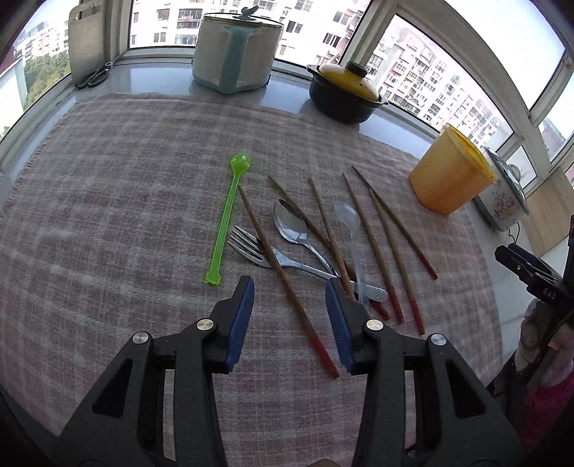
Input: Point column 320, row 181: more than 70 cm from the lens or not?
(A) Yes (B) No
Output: B
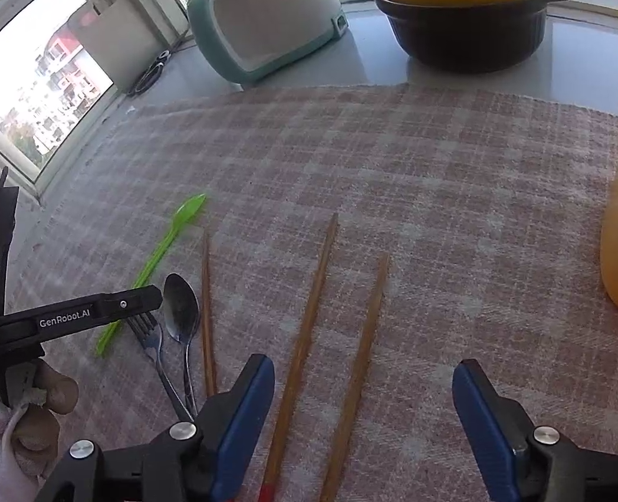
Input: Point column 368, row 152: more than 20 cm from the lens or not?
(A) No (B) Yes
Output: B
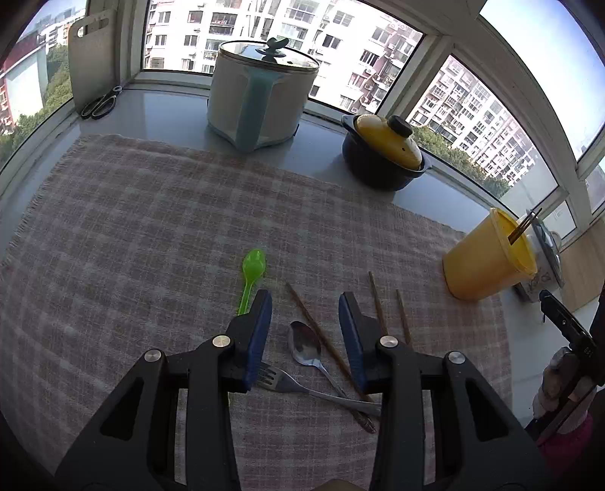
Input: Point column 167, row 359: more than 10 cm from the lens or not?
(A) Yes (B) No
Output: B
